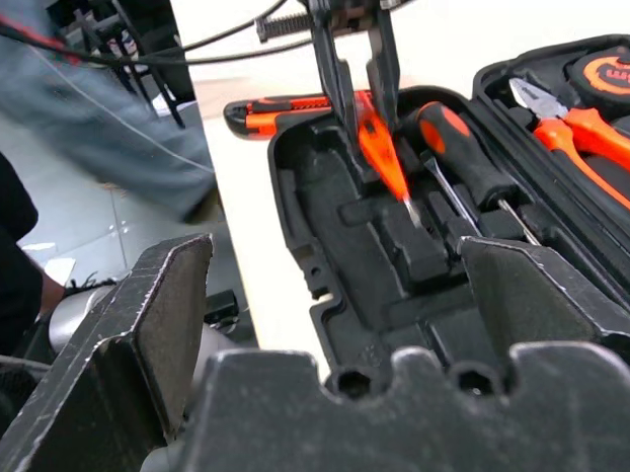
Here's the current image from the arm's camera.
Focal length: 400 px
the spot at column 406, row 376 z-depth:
5 centimetres
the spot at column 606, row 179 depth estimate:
23 centimetres
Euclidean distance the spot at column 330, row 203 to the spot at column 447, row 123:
9 centimetres
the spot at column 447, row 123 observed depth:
25 centimetres
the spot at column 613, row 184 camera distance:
22 centimetres
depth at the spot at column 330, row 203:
26 centimetres
